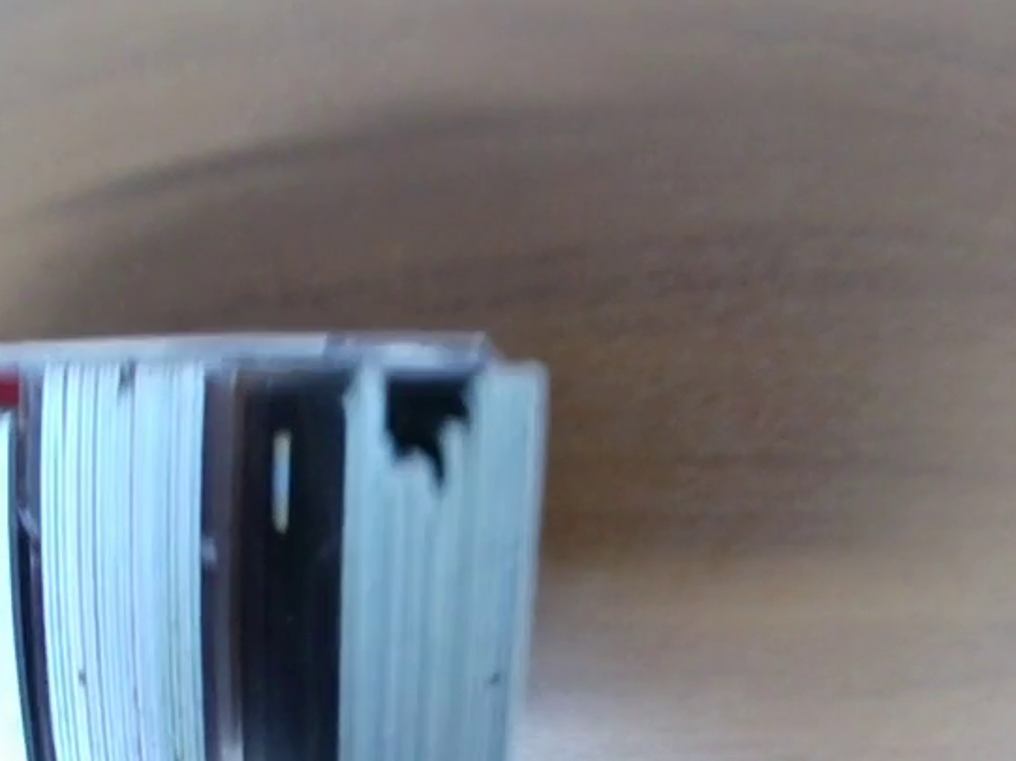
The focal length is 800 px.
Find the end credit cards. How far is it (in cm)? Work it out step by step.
Pixel: (434, 656)
Endpoints: (340, 679), (522, 683)
Span in the image = sqrt((522 - 340)^2 + (683 - 679)^2) = 182 px
Actual span ≈ 1.9 cm
Depth = focal length * actual span / span in the image = 800 * 1.9 / 182 = 8.4 cm
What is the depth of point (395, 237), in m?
0.144
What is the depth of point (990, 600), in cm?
13.5
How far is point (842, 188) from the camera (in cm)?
13.2
